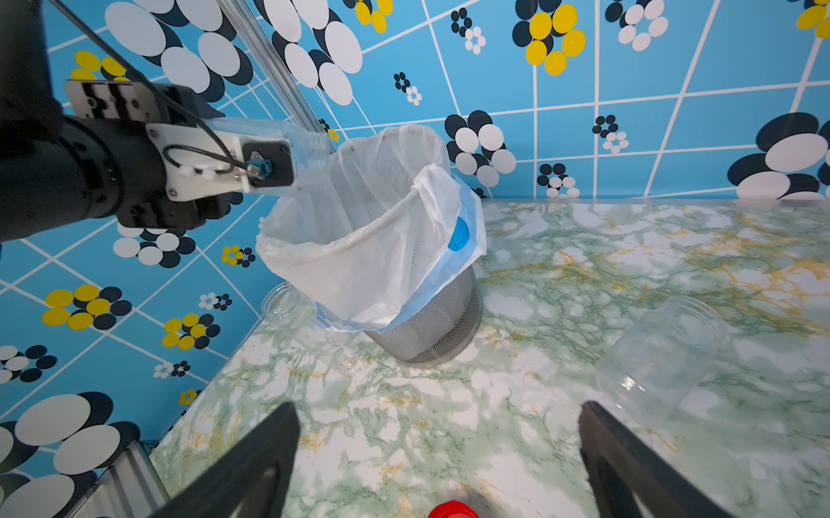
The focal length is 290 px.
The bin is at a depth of 15.6 in.
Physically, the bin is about 13.2 in in length.
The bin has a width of 7.9 in.
